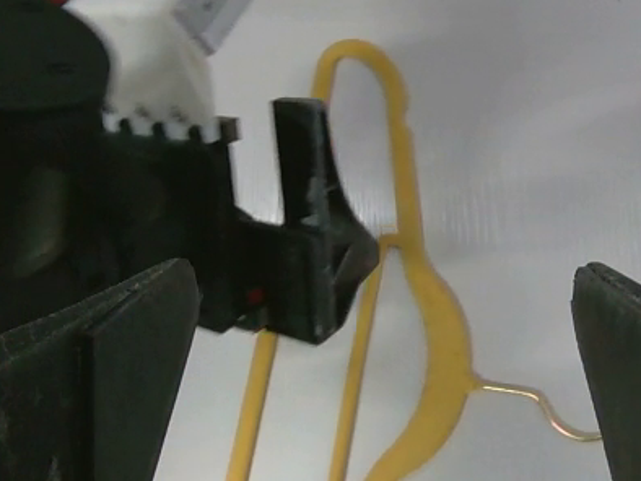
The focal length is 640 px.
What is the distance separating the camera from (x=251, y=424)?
1.306 feet

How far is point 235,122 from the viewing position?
0.252 m

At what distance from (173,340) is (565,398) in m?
0.240

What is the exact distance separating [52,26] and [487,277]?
0.827 feet

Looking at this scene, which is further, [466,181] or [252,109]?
[252,109]

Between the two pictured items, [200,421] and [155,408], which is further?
[200,421]

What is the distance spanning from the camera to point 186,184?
0.252 meters

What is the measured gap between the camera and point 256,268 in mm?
275

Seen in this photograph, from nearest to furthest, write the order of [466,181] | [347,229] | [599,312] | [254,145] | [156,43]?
[599,312] < [156,43] < [347,229] < [466,181] < [254,145]

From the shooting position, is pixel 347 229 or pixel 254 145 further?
pixel 254 145

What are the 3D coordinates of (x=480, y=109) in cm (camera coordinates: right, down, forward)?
(9.6, -7.9, 37.2)

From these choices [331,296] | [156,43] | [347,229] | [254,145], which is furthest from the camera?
[254,145]

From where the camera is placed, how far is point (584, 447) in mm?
307

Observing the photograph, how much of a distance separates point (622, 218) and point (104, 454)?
0.287m

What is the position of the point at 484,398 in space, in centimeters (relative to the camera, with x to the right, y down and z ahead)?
(8.7, 8.4, 33.6)

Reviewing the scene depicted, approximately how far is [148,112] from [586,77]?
0.788ft

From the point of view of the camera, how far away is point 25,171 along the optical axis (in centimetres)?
15.5

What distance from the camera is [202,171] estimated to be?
247 mm

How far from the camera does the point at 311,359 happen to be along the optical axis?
0.389 meters

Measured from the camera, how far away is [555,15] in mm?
361

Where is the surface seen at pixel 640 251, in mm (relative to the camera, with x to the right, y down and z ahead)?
(165, 6, 312)

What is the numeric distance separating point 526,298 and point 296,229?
146 millimetres

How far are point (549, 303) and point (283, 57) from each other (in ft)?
0.823
